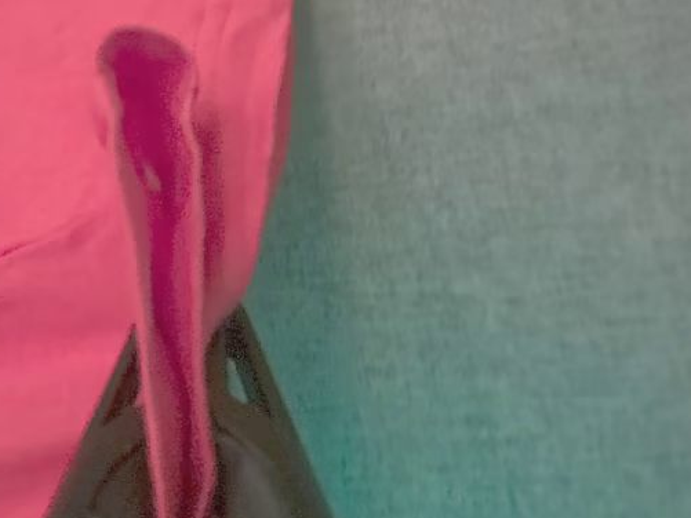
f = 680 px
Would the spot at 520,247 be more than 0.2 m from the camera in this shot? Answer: no
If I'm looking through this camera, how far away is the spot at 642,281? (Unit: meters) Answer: around 0.133 m
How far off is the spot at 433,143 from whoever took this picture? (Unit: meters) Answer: around 0.140 m
